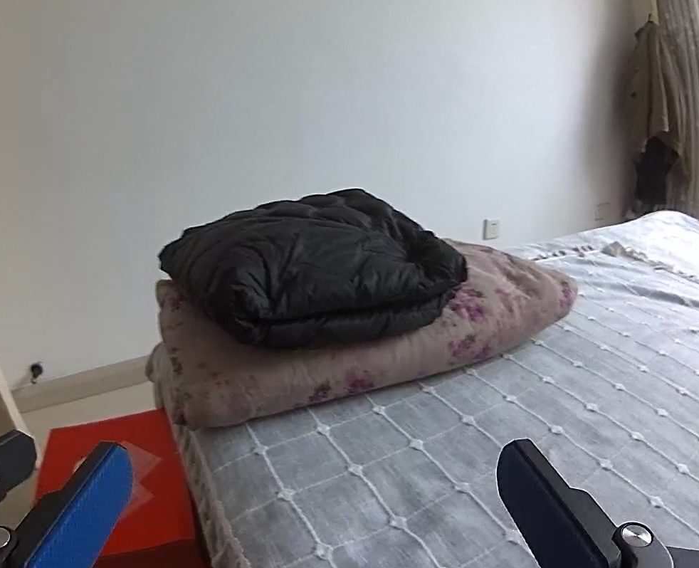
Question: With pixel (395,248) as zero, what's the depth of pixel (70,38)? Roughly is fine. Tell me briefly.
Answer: Behind pixel (395,248), at a greater camera distance, sits pixel (70,38), by 352mm.

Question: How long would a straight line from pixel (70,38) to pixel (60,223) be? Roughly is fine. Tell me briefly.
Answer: In the real scene, pixel (70,38) and pixel (60,223) are separated by 544mm, point to point.

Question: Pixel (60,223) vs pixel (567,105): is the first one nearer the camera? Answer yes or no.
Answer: Yes.

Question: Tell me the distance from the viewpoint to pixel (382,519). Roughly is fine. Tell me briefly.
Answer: The depth of pixel (382,519) is 321mm.

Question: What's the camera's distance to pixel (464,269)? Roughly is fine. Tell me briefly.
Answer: The depth of pixel (464,269) is 522mm.

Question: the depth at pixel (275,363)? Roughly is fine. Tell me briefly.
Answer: Pixel (275,363) lies at roughly 448mm from the camera.

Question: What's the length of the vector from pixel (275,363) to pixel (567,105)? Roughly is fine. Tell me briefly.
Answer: Straight-line distance, pixel (275,363) to pixel (567,105): 1940mm.

